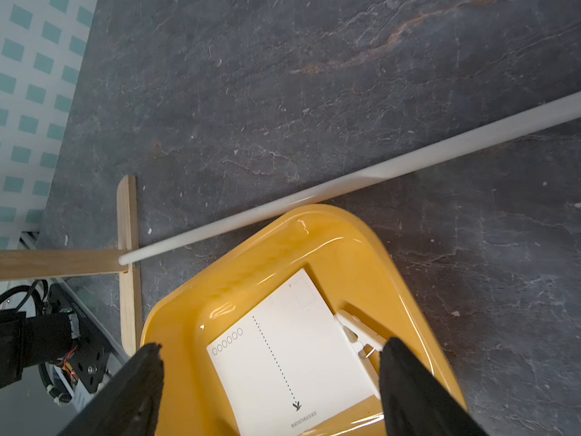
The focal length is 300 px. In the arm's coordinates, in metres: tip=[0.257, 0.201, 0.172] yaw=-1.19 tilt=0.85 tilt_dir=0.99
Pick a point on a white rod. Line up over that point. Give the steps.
White rod: at (375, 173)
Going straight down, the gripper lands at: (382, 307)
Error right in the image ≈ 0.005 m (measured in the arm's xy plane; from this camera angle, the point appears left of the landing spot)
Error up in the image ≈ 0.092 m
Image right, in the arm's axes = (cos(yaw), sin(yaw)) = (cos(-1.19), sin(-1.19)) = (0.372, -0.928)
Image up, in the arm's axes = (-sin(yaw), cos(yaw)) = (0.928, 0.372)
Move = error right * image right + error up * image up = 0.005 * (0.372, -0.928) + 0.092 * (0.928, 0.372) = (0.087, 0.030) m
New position = tip + move = (0.257, 0.201) + (0.087, 0.030) = (0.344, 0.231) m
Distance to move = sqrt(0.087^2 + 0.030^2) = 0.092 m
Lined up to begin with (within 0.02 m)? 0.092 >= 0.02, so no
